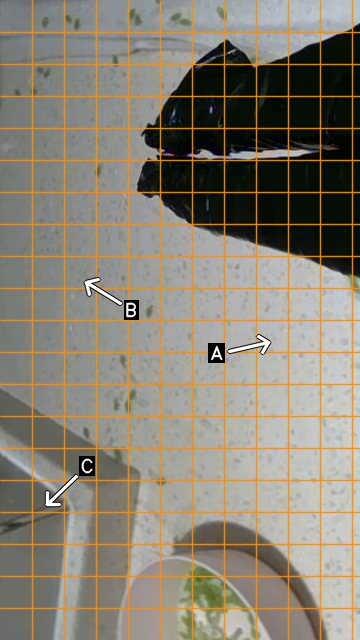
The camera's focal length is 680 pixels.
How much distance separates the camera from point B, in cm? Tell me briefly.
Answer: 49.1 centimetres, roughly.
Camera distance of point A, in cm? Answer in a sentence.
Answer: It's roughly 38.5 centimetres from the lens.
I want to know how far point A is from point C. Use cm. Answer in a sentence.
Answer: I get 17.3 centimetres.
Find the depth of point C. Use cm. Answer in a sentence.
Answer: It's about 44.0 centimetres away.
